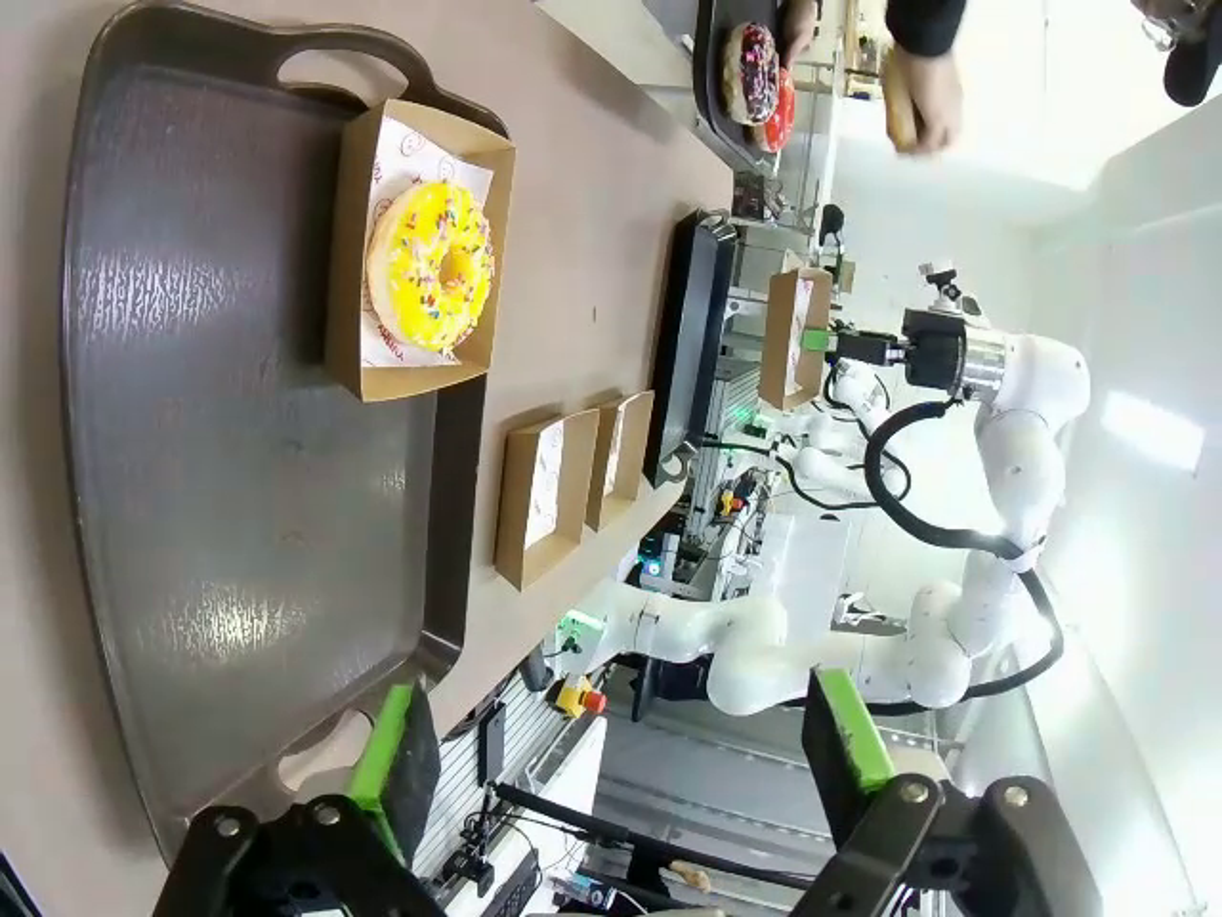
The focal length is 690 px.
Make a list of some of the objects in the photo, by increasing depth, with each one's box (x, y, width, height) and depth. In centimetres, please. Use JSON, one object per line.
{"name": "black tray", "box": [61, 4, 445, 852], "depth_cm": 31.8}
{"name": "yellow frosted donut", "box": [367, 181, 128, 172], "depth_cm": 33.0}
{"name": "white paper liner", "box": [361, 118, 132, 249], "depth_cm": 33.5}
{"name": "brown cardboard box", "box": [327, 99, 189, 304], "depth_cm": 36.4}
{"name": "brown cardboard box", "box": [495, 409, 105, 181], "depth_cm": 60.5}
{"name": "white paper liner", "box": [525, 420, 38, 130], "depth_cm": 65.9}
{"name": "brown cardboard box", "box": [586, 392, 67, 139], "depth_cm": 83.0}
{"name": "black tray", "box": [643, 210, 94, 275], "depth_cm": 97.6}

